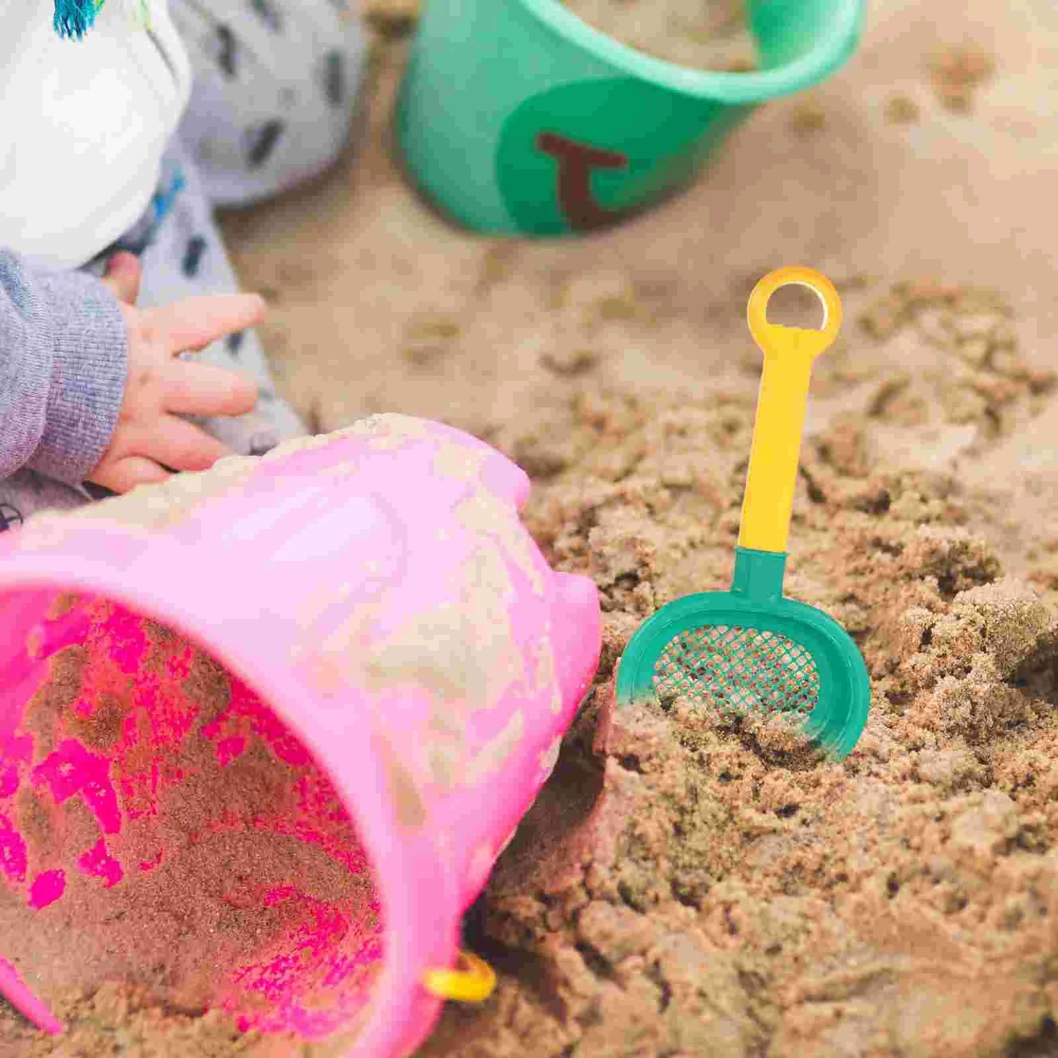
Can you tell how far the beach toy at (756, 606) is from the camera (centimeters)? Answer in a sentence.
That's 65.9 cm.
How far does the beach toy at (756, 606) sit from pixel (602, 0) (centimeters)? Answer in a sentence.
My estimate is 40.6 cm.
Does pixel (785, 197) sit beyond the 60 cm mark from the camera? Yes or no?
yes
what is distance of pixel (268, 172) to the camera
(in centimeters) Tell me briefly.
90.6 cm, roughly.
